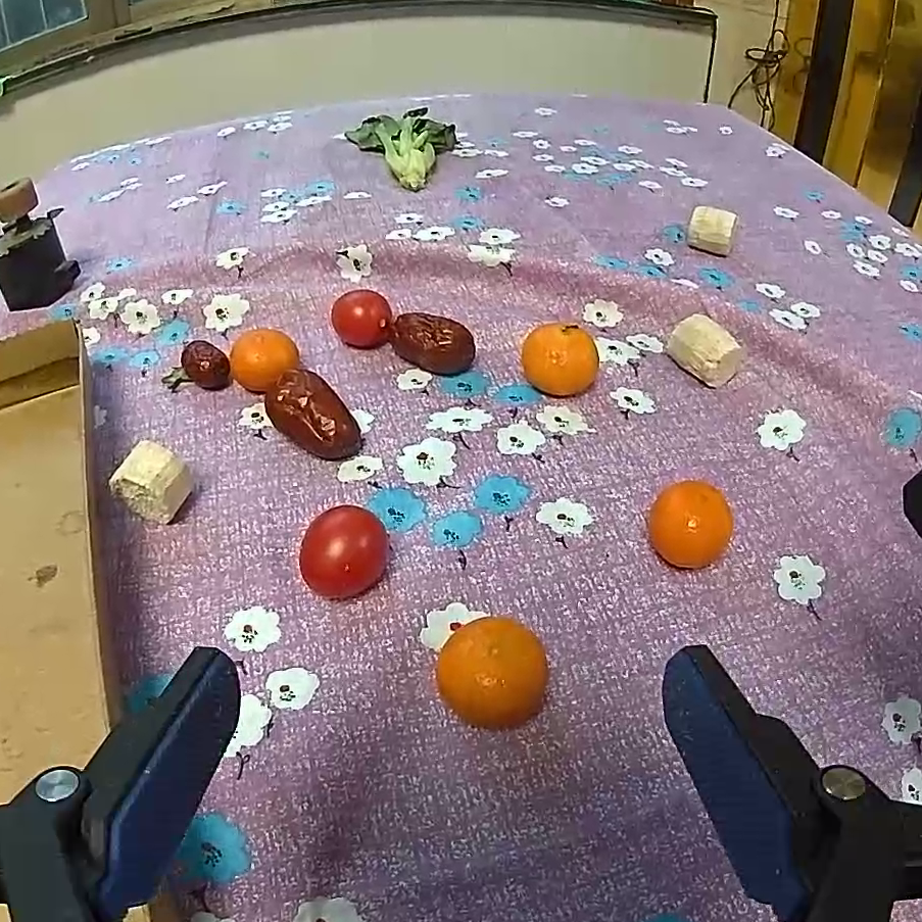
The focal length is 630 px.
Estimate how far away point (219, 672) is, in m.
0.107
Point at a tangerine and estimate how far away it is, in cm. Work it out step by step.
Position in the image: (489, 664)
Edges: (491, 617), (491, 728)
Size in pixels = 728 - 617 = 111 px
Physical size ≈ 3.3 cm
Depth = focal length · physical size / size in pixels = 630 · 3.3 / 111 = 18.7 cm
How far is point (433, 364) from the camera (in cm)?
29.5
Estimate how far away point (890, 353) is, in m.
0.324
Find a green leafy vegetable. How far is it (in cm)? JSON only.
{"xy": [409, 139], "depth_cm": 49.3}
